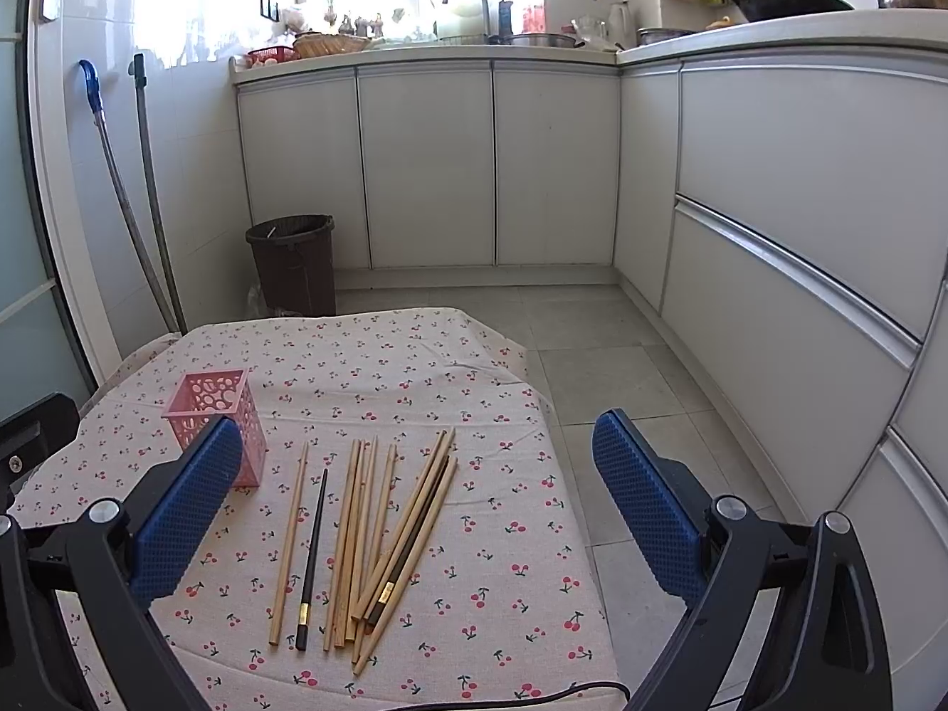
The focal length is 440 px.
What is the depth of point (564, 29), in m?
1.50
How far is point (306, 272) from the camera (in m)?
1.17
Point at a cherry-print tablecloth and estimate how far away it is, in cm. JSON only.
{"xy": [469, 539], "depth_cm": 33.3}
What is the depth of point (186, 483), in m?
0.08
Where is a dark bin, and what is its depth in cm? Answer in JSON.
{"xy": [292, 261], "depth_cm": 114.5}
